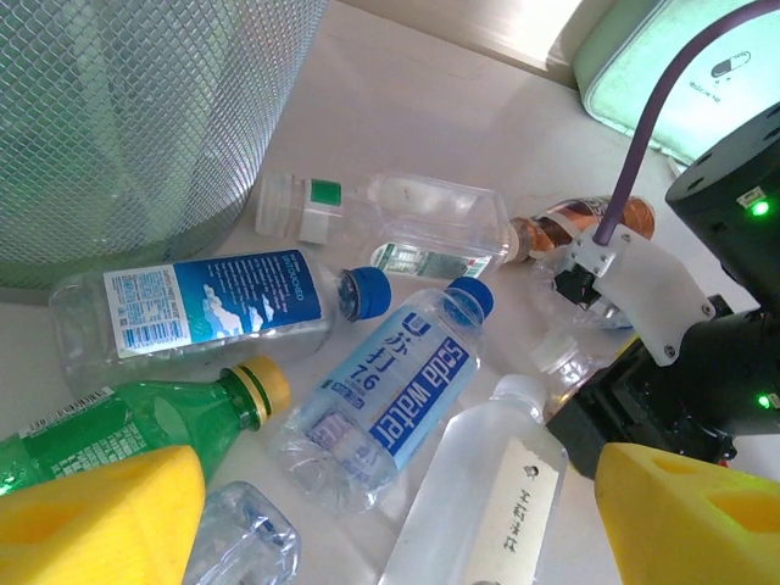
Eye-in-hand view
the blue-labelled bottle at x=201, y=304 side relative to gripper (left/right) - Left
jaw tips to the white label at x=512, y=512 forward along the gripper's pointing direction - 0.083 m
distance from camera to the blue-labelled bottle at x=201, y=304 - 0.211 m
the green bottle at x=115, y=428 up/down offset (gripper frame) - 0.044 m down
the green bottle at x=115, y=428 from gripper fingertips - 0.124 m
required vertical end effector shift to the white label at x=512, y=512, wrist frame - 0.112 m down
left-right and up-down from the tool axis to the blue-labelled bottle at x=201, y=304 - 0.086 m to the left, then 0.024 m down
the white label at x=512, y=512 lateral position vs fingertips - 0.053 m to the right
